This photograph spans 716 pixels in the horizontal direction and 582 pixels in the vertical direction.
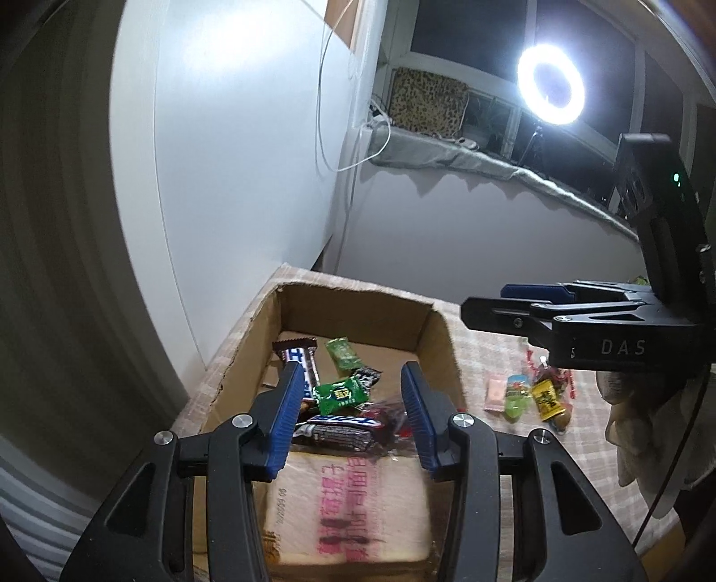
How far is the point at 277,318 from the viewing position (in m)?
0.274

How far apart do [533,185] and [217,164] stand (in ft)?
2.501

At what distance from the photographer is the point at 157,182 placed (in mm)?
128

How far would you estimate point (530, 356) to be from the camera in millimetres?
285

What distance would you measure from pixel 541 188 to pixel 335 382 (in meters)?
0.753

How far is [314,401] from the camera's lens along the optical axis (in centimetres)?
20.7

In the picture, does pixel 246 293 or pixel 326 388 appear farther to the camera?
pixel 246 293

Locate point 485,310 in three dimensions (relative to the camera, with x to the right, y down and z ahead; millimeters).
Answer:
(70, 6, 133)

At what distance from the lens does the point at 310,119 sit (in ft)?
1.201

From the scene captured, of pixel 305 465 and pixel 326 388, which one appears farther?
pixel 326 388

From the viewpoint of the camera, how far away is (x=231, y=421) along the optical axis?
0.248ft

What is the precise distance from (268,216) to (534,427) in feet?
1.338

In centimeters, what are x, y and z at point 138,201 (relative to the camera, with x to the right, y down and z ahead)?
(-12.3, -5.5, 11.5)

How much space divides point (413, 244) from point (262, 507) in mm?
751

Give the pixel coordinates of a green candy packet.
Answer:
(343, 394)

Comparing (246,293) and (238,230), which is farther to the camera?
(246,293)

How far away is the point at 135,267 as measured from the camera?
0.126 meters

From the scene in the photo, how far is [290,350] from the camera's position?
0.784ft
